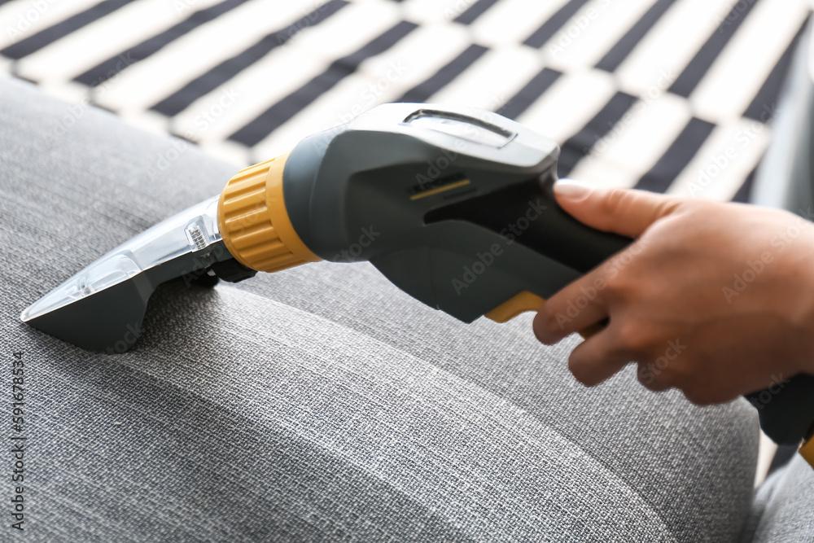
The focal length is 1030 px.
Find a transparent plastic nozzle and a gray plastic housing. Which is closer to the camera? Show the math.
Transparent plastic nozzle: pixel (129, 278), depth ≈ 56.0 cm
Gray plastic housing: pixel (432, 218), depth ≈ 50.3 cm
Depths: 50.3 < 56.0
Closer to the camera: gray plastic housing
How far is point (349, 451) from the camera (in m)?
0.531
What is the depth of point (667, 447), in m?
0.571
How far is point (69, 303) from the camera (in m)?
0.563
